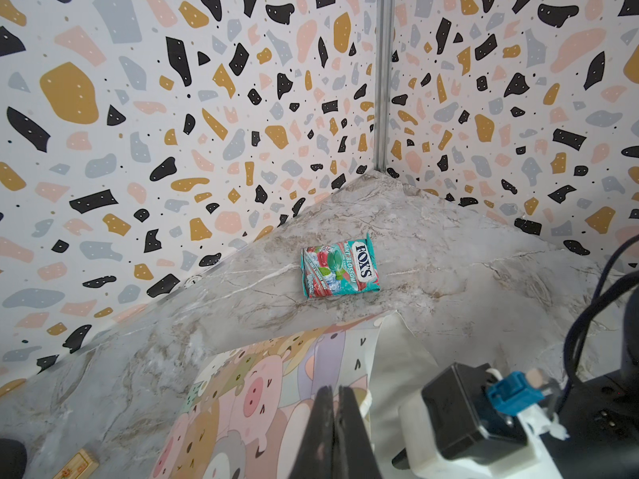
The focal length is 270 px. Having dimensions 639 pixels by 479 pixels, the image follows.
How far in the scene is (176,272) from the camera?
1.894 feet

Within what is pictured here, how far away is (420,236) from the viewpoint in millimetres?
587

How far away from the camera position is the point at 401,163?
0.81m

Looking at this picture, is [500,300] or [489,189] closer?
[500,300]

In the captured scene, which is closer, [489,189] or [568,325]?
[568,325]

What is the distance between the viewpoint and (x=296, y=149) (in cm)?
65.1

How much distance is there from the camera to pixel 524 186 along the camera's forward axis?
1.910 feet

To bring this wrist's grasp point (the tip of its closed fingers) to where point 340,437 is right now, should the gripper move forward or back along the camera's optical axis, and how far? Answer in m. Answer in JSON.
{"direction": "back", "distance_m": 0.022}

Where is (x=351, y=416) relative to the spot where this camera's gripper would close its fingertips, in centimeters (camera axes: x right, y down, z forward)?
(0.3, -0.7, -1.6)

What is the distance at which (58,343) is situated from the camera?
0.49 m

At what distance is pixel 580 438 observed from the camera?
0.435ft

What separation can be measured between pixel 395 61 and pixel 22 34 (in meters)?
0.67

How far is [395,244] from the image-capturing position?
577 millimetres

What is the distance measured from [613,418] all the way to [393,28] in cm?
77.1

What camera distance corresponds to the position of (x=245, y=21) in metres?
0.48

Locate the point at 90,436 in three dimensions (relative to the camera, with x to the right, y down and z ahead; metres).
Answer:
(-0.315, 0.256, 0.381)

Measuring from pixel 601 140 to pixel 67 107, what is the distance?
84.9 cm

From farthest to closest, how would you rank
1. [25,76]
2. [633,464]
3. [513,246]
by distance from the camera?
[513,246] > [25,76] > [633,464]

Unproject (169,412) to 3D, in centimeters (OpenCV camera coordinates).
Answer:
(-21.4, 23.3, 39.0)

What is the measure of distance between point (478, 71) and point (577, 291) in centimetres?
45.6

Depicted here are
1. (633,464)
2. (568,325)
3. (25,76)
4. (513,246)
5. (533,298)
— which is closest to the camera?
(633,464)

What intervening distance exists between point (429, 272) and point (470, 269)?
8.0 cm

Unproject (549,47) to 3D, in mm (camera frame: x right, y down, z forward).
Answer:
(416, -323, 466)

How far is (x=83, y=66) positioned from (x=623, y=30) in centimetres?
78.5

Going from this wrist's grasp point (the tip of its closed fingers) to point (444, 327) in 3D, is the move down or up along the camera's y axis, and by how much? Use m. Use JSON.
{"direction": "down", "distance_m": 0.082}

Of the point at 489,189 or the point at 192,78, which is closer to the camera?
the point at 192,78

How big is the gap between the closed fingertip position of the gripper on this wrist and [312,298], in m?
0.41
